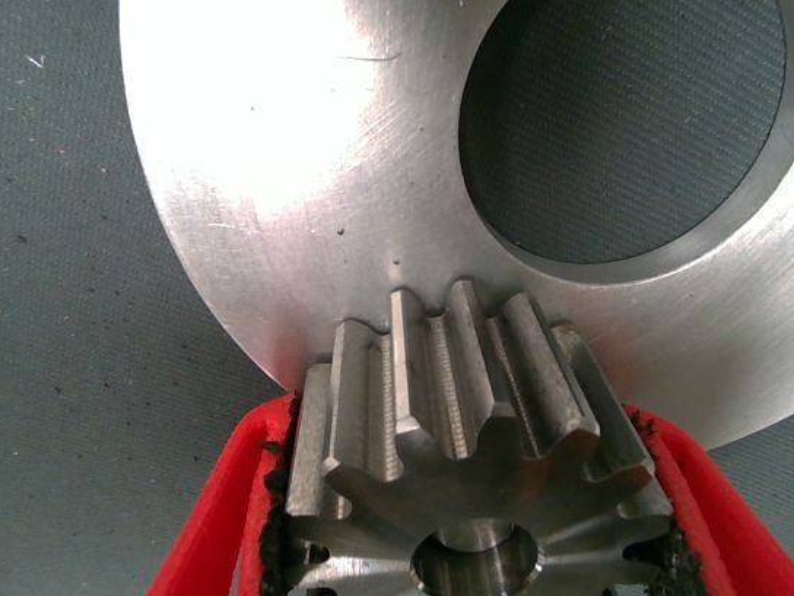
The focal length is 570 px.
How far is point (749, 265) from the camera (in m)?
0.09
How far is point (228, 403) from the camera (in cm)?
10.9
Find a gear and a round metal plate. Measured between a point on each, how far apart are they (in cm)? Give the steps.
Gear: pixel (473, 488), depth ≈ 6.8 cm
Round metal plate: pixel (298, 59), depth ≈ 7.1 cm
Gap across the image ≈ 5.7 cm
Depth gap = 7.1 - 6.8 = 0.3 cm
Distance = √(gap across the image² + depth gap²) = √(5.7² + 0.3²) = 5.7 cm
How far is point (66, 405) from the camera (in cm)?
10.7
